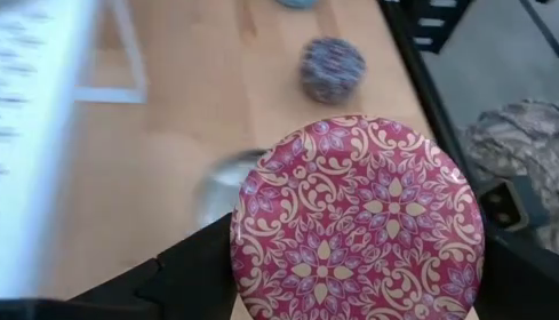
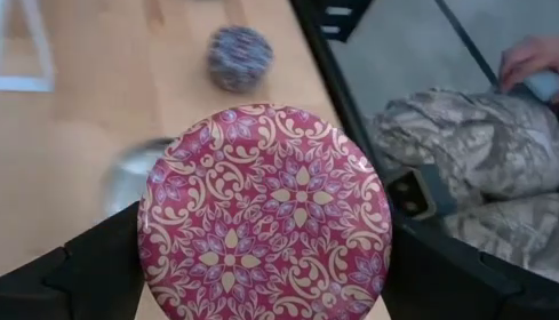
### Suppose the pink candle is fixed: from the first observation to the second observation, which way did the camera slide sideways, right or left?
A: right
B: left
A: right

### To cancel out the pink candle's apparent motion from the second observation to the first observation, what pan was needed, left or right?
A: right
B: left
A: right

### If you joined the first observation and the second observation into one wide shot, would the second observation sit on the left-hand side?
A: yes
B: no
B: no

